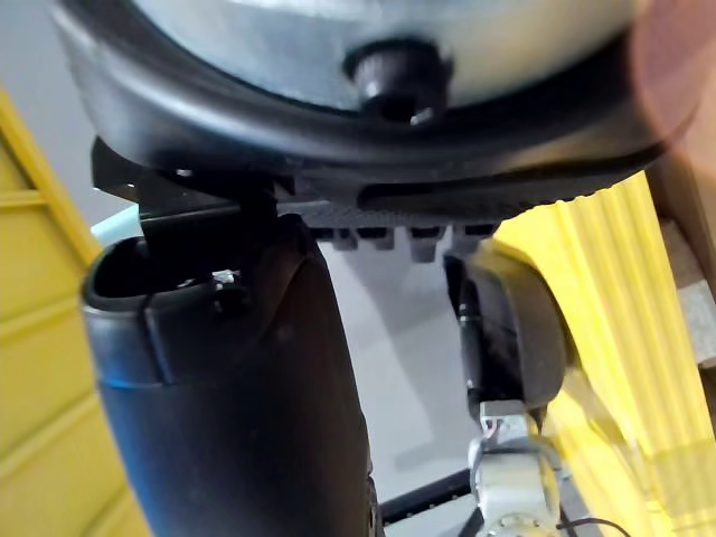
Please identify which of the surface at 649,346 and the surface at 308,376 is nearest the camera. -> The surface at 308,376
Please identify which of the surface at 109,399 and the surface at 540,301 is nearest the camera. -> The surface at 109,399
Please identify which of the surface at 564,302 and the surface at 198,462 is nearest the camera. -> The surface at 198,462
Let me know the depth of the surface at 399,28. Roughly is fine. Say it as you would aloud. -> Five centimetres
distance the surface at 198,462 and the surface at 564,302
Roughly is fine. Say it as you would aloud. -> Twenty-five centimetres
